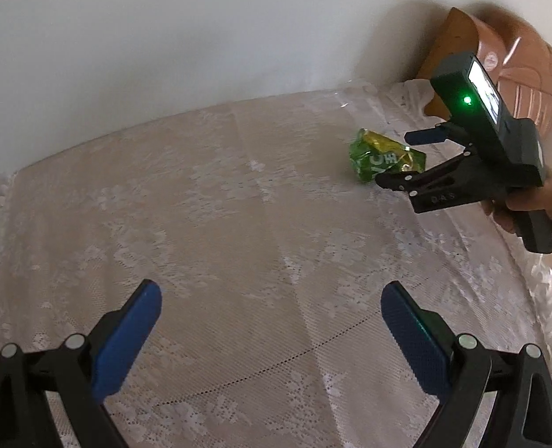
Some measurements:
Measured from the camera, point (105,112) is 9.8 in away.
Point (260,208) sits 9.6 in from the camera.
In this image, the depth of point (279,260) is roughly 8.7 in.
